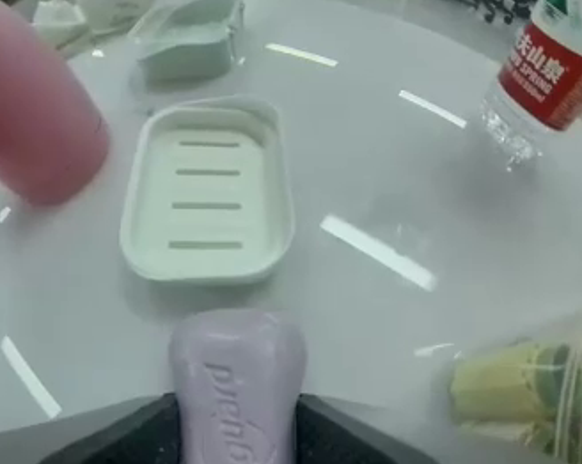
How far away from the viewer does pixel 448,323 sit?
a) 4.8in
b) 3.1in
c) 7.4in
a
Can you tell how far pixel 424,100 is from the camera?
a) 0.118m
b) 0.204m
b
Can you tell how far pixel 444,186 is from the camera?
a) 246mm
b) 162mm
b
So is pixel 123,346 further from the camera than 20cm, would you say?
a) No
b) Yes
a
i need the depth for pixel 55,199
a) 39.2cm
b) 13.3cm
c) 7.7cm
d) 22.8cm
b
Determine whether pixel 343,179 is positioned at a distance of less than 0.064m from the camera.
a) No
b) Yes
a
